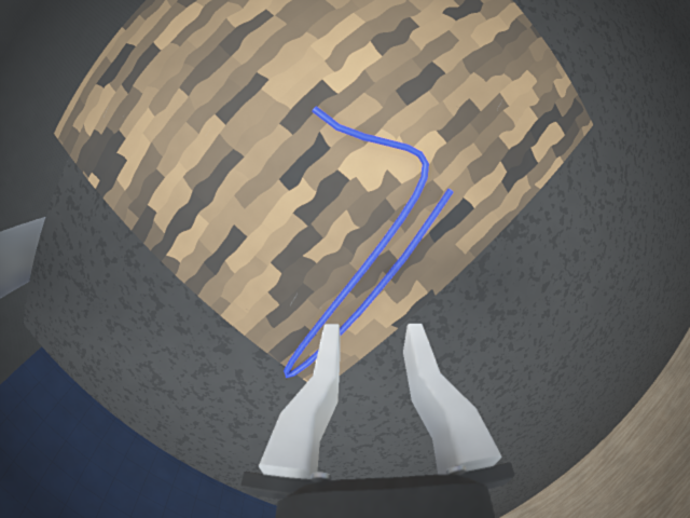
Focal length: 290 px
- how far away is pixel <177, 54> from pixel <225, 399>
[1] 23 inches [2] 7 inches [3] 13 inches
- [3] 13 inches
- How far away from the viewer does pixel <639, 162> sit?
[1] 17 inches [2] 9 inches [3] 4 inches [4] 2 inches
- [2] 9 inches
- What's the spatial distance between pixel <639, 162> and pixel <54, 380>?
[1] 63 inches [2] 38 inches [3] 14 inches [4] 23 inches
- [2] 38 inches
- How much is the distance from pixel <360, 138> to pixel <138, 147>?
[1] 7 inches [2] 2 inches [3] 4 inches
- [1] 7 inches
- In terms of distance to the camera, which is greater: pixel <360, 138> or pixel <54, 380>?
[1] pixel <360, 138> [2] pixel <54, 380>
- [2] pixel <54, 380>
- From where the camera stands, is pixel <225, 399> or pixel <138, 147> closer?
[1] pixel <225, 399> [2] pixel <138, 147>
- [2] pixel <138, 147>
- how about pixel <426, 57>, is it farther than 4 inches from the camera
[1] Yes [2] No
- [1] Yes
- the depth at pixel <177, 54>?
[1] 12 inches [2] 2 inches [3] 6 inches [4] 3 inches
- [3] 6 inches
